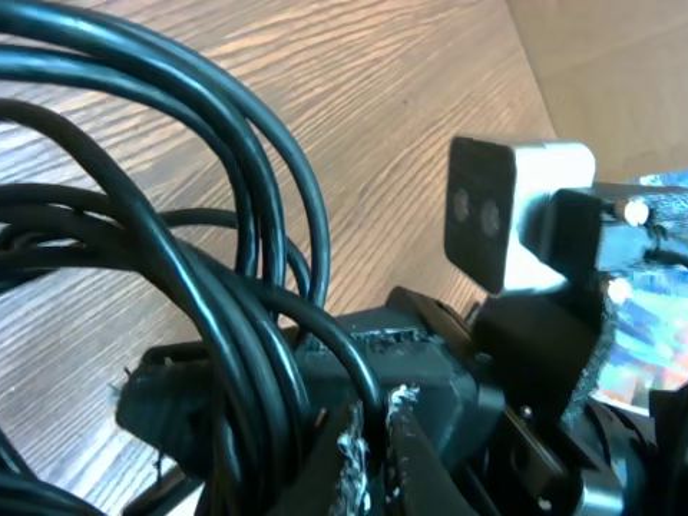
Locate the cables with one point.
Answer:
(242,171)

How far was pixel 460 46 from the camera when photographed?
23.64 inches

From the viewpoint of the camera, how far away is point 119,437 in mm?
290

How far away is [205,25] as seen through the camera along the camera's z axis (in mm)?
357

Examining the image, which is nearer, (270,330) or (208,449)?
(270,330)

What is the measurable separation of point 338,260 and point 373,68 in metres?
0.209

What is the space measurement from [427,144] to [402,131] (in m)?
0.045

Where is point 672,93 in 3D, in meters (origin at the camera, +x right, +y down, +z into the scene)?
(0.490, -0.245, 0.650)

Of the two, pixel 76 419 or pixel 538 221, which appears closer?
pixel 538 221

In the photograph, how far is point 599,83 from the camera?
2.294 ft

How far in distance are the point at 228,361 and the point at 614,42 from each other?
2.581 ft

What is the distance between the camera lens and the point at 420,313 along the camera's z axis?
15.4 centimetres

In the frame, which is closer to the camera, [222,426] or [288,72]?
[222,426]

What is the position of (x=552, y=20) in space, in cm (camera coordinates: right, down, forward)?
(32.1, -36.6, 68.9)

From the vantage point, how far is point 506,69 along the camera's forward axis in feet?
2.230

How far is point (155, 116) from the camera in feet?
1.067

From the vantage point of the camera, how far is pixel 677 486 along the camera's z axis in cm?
14.0

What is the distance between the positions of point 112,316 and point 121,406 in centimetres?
20.3
